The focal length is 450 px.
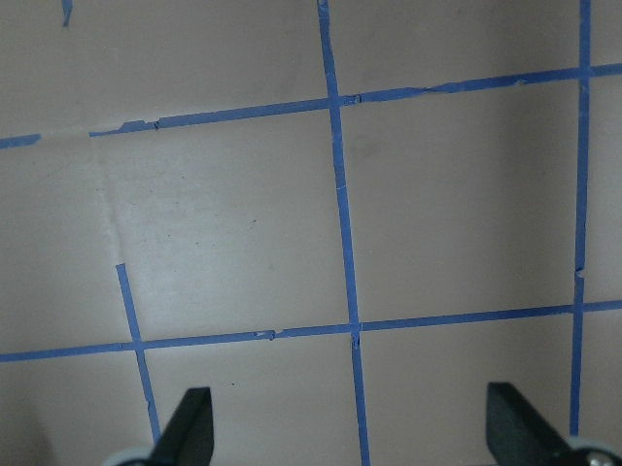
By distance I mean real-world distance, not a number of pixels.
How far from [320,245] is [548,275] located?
0.24 metres

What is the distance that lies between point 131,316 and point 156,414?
126mm

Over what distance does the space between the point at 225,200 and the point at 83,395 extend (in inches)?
11.71

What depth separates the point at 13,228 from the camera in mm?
487

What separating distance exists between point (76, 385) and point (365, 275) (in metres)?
0.36

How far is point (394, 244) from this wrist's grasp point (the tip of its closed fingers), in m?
0.33

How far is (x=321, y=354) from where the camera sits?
508mm

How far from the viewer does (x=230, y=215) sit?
474 millimetres

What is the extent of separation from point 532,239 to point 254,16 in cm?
35.4

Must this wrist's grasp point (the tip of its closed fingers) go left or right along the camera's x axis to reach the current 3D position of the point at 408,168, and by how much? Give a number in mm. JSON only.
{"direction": "right", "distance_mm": 84}

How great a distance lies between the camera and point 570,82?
0.43 meters

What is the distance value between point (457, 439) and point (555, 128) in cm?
36.0

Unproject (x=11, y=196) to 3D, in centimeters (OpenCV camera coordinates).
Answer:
(-32.1, -3.9, 47.9)

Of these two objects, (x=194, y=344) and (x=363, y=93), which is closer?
(x=363, y=93)

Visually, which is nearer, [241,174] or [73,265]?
[241,174]

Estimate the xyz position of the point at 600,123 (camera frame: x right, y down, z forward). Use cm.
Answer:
(27.8, -10.6, 43.6)

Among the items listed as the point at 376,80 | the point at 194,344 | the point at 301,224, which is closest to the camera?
the point at 376,80

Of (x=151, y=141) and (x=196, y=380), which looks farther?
(x=196, y=380)

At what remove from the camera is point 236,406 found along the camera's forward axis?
528mm

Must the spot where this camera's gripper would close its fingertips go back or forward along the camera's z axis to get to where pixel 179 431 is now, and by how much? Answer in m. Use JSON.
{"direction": "back", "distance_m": 0.042}

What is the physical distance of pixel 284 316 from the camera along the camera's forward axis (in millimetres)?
498

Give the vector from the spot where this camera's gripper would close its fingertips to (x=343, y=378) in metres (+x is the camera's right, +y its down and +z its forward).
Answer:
(0.023, 0.107, 0.353)

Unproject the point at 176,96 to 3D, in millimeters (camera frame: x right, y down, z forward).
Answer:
(-135, -135, 447)

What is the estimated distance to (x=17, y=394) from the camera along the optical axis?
537mm

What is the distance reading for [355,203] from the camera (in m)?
0.47

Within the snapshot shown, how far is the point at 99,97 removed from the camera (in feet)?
1.48

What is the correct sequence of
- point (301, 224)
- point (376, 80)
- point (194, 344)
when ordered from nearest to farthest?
point (376, 80) → point (301, 224) → point (194, 344)
